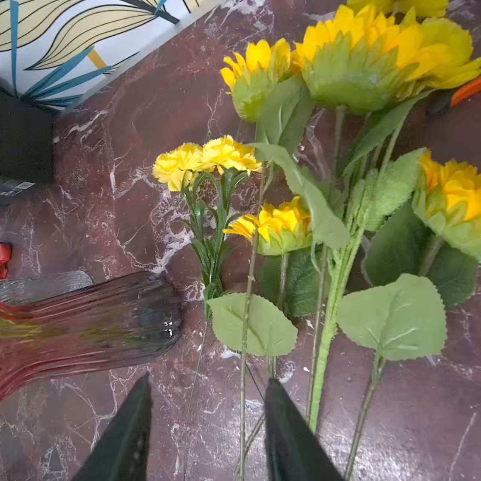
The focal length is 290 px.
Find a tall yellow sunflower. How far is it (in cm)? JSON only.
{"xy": [252, 76], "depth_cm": 25.6}
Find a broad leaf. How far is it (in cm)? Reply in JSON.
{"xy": [332, 232], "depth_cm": 21.7}
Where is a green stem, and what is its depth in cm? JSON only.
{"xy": [380, 361], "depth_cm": 24.1}
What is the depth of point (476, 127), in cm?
21.9
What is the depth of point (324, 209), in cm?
21.4
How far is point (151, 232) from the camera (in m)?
0.41
